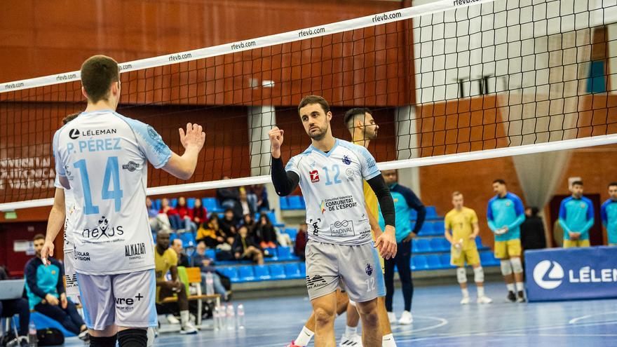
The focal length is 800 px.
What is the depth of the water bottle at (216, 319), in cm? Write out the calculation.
Endpoints: (216, 306), (216, 330)
Real span ~ 39.5 cm
Apparent span = 330 - 306 = 24 px
Depth = focal length * real span / apparent span = 800 * 39.5 / 24 = 1316.7 cm
